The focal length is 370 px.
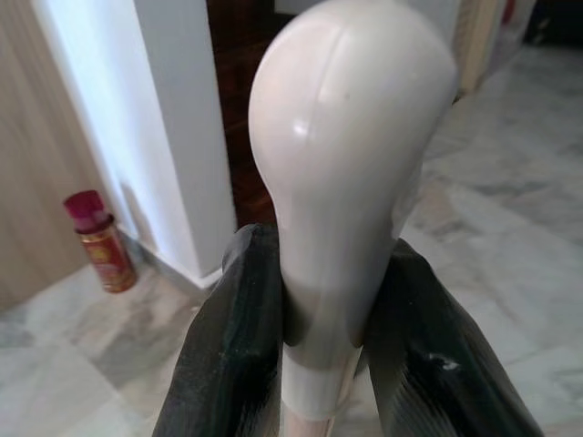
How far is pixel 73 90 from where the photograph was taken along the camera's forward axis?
0.95m

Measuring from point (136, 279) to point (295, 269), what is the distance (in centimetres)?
120.6

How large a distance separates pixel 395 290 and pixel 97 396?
3.357 feet

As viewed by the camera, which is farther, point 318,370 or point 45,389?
point 45,389

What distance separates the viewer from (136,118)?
821mm

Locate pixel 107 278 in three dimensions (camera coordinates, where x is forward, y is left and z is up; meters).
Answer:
(1.080, 0.544, -0.180)

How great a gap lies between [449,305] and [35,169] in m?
1.19

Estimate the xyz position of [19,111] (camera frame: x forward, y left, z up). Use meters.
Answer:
(0.926, 0.683, 0.262)

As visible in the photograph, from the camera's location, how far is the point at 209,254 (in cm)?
99.5

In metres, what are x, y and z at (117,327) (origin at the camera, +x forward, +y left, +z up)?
(1.021, 0.487, -0.306)

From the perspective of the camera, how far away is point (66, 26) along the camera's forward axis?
0.82m

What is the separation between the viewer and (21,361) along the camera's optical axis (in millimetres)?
945

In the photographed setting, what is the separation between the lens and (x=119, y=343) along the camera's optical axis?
0.98 meters

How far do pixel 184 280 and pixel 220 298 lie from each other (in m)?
1.07

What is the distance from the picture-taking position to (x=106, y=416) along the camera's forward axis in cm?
84.0

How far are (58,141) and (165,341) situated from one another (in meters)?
0.62

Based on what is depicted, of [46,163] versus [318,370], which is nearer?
[318,370]

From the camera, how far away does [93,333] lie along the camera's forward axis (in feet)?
3.30

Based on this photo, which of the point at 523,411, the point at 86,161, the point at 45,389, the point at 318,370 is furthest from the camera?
the point at 86,161

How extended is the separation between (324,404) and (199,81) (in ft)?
2.58

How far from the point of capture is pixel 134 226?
115.6cm

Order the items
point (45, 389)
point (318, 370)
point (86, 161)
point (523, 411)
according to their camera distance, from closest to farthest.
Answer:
point (523, 411) < point (318, 370) < point (45, 389) < point (86, 161)

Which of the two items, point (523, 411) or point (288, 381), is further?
point (288, 381)
